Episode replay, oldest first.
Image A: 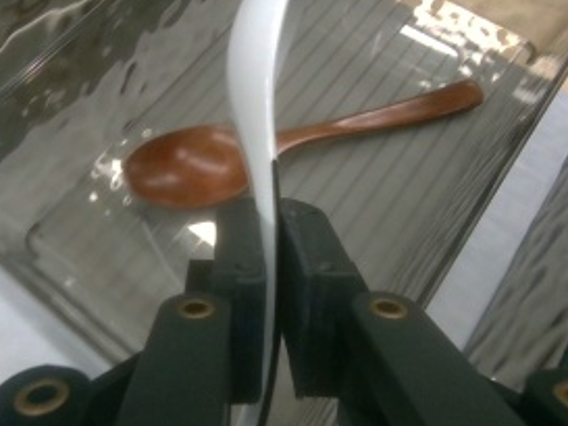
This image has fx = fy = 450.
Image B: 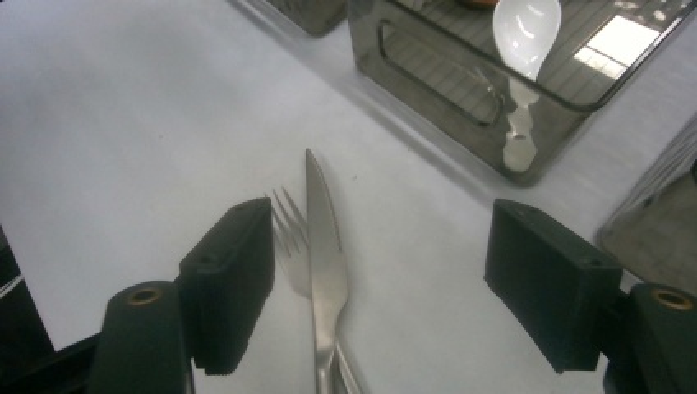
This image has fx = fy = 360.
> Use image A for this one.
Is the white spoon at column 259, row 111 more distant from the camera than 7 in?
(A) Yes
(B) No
B
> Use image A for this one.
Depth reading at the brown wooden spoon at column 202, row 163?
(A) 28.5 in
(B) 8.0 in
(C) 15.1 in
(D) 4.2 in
B
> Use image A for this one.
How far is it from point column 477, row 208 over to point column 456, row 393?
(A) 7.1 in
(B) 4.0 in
B
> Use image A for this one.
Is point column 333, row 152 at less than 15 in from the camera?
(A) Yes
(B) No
A
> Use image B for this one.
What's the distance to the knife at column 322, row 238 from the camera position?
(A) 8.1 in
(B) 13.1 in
A
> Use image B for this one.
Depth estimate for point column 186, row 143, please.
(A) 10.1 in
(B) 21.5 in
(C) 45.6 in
A
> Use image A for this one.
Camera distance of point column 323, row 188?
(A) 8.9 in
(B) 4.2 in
A
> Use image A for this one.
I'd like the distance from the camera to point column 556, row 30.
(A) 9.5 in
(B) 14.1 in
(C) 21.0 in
A
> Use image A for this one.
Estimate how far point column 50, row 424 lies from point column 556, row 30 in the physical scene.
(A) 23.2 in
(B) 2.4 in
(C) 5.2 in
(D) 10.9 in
D
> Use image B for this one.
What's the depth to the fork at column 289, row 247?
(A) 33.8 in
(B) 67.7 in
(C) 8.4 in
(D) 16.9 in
C
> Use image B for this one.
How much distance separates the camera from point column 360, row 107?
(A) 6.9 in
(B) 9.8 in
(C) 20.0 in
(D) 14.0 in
B
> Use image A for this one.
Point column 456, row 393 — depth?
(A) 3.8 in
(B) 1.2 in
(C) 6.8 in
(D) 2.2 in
D
